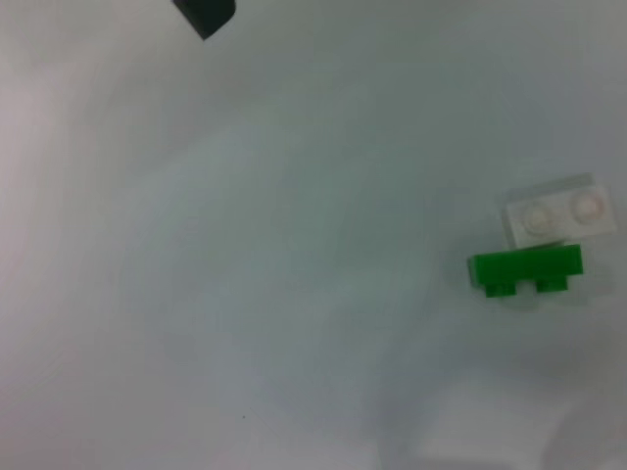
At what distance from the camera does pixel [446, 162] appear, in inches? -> Roughly 8.1 in
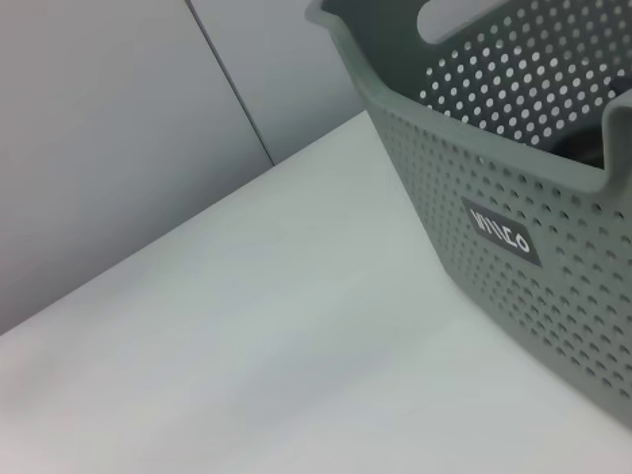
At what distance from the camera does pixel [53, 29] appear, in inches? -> Roughly 29.9 in
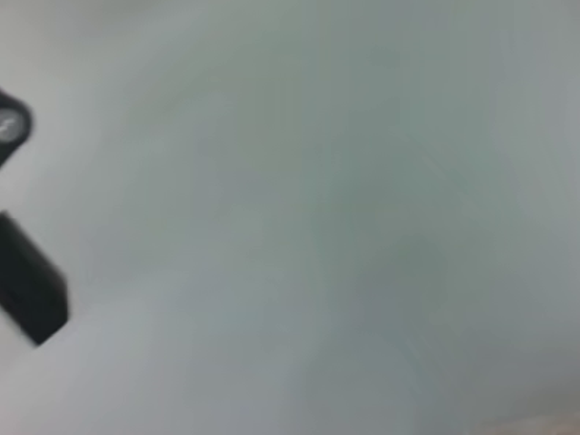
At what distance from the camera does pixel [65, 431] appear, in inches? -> Roughly 9.3 in
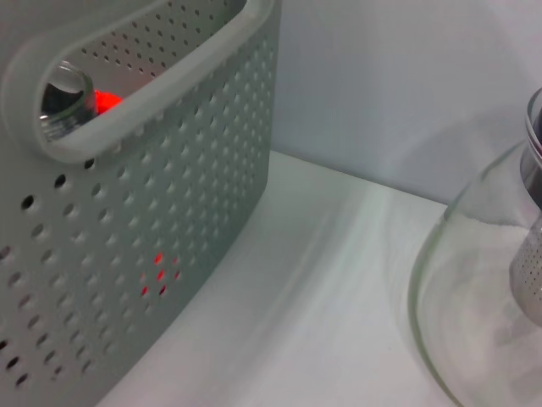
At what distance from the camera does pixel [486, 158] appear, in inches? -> Roughly 10.9 in
